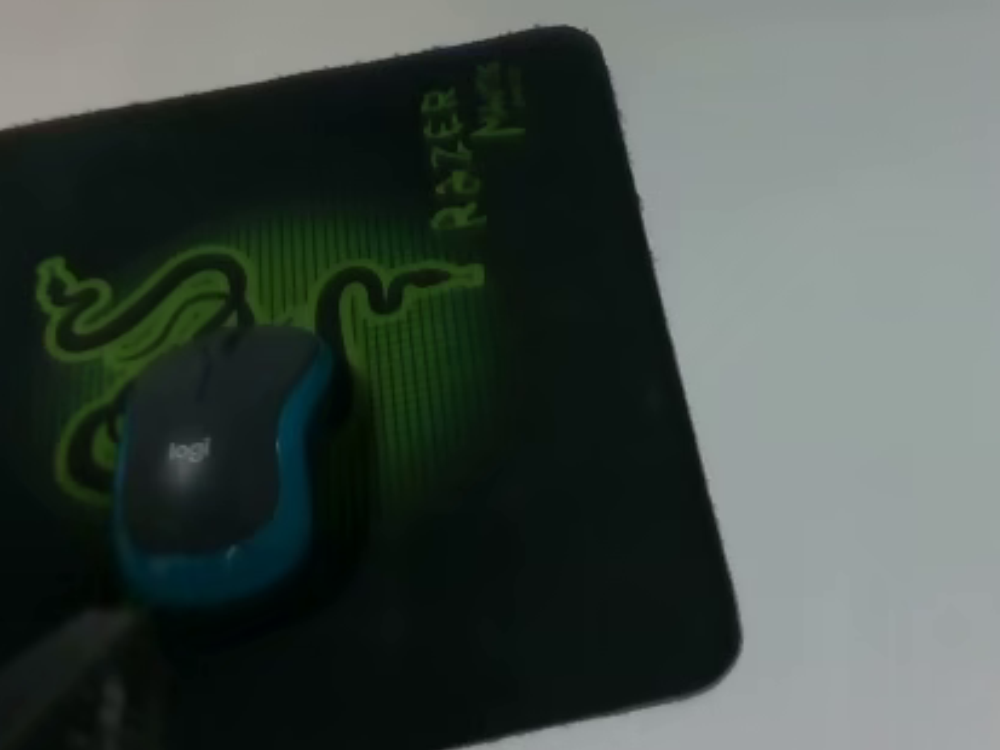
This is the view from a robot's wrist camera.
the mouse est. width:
5.3 cm.
